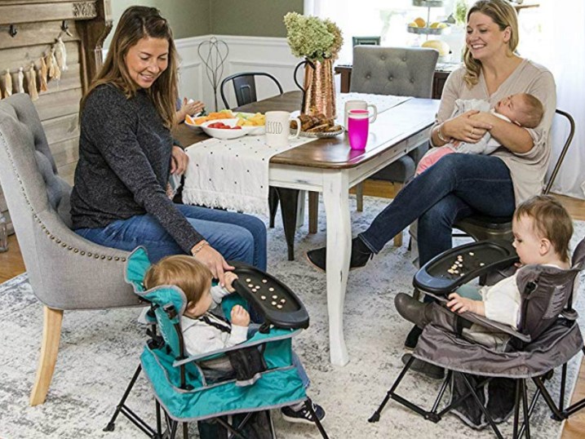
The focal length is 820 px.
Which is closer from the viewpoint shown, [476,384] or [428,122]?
[476,384]

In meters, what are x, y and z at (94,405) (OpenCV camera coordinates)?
(-0.60, 0.57, 2.54)

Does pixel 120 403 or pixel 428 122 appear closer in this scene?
pixel 120 403

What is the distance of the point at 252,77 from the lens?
181 inches

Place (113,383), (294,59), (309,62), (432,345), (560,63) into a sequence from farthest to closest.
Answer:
1. (294,59)
2. (560,63)
3. (309,62)
4. (113,383)
5. (432,345)

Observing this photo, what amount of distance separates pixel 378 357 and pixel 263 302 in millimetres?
872

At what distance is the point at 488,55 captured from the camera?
3058 millimetres

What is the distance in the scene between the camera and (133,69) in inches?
95.9

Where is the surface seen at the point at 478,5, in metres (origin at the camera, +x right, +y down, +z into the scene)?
(0.70, -0.81, 3.06)

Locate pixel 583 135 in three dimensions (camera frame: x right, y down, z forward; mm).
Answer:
(1748, -502, 4838)

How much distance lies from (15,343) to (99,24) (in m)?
2.06

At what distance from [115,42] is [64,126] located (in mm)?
2146

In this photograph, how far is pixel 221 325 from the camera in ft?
7.00

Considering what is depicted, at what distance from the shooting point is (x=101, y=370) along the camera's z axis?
2.76 metres

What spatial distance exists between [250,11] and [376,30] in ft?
3.05

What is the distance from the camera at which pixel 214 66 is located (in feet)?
19.9

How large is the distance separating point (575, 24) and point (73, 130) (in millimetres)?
2922

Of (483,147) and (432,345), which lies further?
(483,147)

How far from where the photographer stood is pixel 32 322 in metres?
3.14

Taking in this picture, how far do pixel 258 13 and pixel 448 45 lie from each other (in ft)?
4.56

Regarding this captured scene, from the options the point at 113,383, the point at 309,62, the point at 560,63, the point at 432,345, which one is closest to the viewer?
the point at 432,345

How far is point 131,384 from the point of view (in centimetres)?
229

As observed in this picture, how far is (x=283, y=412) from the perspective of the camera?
7.53 feet
